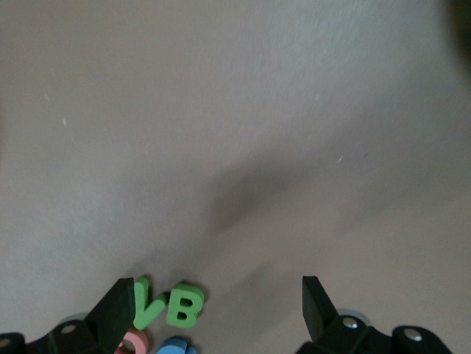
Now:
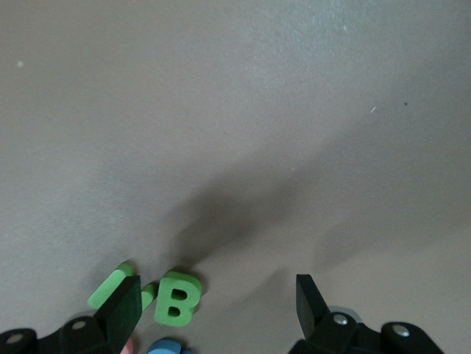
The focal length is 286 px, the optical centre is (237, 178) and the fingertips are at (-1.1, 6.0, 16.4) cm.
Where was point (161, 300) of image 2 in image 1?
[172, 306]
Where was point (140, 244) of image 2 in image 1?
[155, 256]
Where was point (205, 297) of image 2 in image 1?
[206, 304]
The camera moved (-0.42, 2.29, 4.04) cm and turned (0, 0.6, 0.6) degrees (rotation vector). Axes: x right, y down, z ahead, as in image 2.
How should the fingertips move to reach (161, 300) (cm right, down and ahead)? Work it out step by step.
In image 1: (172, 306)
Lens distortion: small
Corrected for the turn = (172, 306) rotated by (0, -0.6, -0.6) degrees = (170, 307)
Shift in x = 170 - 161 = 9 px, too small to triangulate
Depth ≈ 16.9 cm
Right of the camera = (x - centre x) × depth / focal length = (161 - 237) × 16.9 / 286 = -4.5 cm
Down from the camera = (y - centre y) × depth / focal length = (300 - 178) × 16.9 / 286 = 7.2 cm
Offset = (right, down, depth) - fingertips = (-4.5, 7.2, 16.9) - (-1.1, 6.0, 16.4) = (-3.4, 1.2, 0.5) cm
Between the fingers? maybe
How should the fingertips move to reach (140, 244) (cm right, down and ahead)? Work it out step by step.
In image 1: (155, 256)
Lens distortion: small
Corrected for the turn = (155, 256) rotated by (0, -0.6, -0.6) degrees = (153, 257)
Shift in x = 153 - 140 = 13 px
Pixels from centre = 153 - 237 = -84 px
Depth = (focal length × move right - pixels from centre × move ahead) / shift = (286 × (-0.42) - (-84) × 4.04) / 13 = (-120.12 - (-339.36)) / 13 = 219.24 / 13 = 16.9 cm
Right of the camera = (x - centre x) × depth / focal length = (140 - 237) × 16.9 / 286 = -5.7 cm
Down from the camera = (y - centre y) × depth / focal length = (244 - 178) × 16.9 / 286 = 3.9 cm
Offset = (right, down, depth) - fingertips = (-5.7, 3.9, 16.9) - (-1.1, 6.0, 16.4) = (-4.6, -2.1, 0.5) cm
Between the fingers? no
